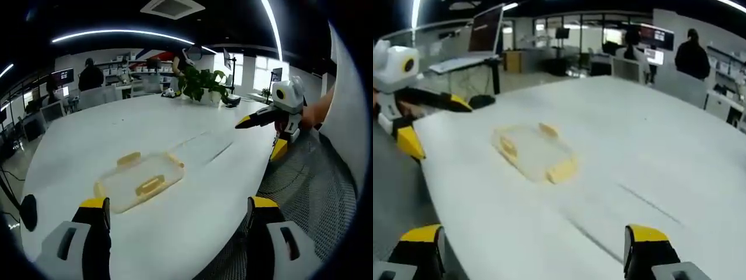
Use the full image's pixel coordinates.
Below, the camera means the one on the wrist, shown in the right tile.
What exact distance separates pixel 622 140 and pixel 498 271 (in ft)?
1.180

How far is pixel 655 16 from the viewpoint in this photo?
3626 millimetres

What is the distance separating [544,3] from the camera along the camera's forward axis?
184.99 inches

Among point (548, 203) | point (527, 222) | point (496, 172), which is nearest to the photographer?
point (527, 222)

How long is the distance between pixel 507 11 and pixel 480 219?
258.73 inches

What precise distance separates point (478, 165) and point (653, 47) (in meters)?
3.382

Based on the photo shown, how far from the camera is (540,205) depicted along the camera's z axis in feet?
0.763

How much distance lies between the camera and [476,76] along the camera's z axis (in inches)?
36.91

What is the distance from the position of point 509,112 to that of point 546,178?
0.295 meters

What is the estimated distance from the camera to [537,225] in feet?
0.673

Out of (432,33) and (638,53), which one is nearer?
(638,53)

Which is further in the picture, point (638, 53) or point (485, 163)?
point (638, 53)

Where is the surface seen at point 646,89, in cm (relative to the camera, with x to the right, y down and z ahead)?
(53.3, -30.0, 95.3)

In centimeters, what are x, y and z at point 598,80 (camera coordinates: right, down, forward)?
(23.8, -35.6, 101.5)

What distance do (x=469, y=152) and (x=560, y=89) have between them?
53.1cm

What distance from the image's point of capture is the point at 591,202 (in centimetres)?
24.4

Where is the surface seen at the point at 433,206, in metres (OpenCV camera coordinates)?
(-0.183, 0.100, 0.201)

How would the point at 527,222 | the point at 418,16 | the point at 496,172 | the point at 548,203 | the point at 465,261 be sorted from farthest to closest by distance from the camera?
the point at 418,16
the point at 496,172
the point at 548,203
the point at 527,222
the point at 465,261

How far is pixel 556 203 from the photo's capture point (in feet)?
0.782

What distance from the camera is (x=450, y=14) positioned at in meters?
3.763

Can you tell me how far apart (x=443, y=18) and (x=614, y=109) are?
240.49 inches

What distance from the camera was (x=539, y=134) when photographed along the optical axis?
39.9 centimetres

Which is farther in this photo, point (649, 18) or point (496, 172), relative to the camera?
point (649, 18)
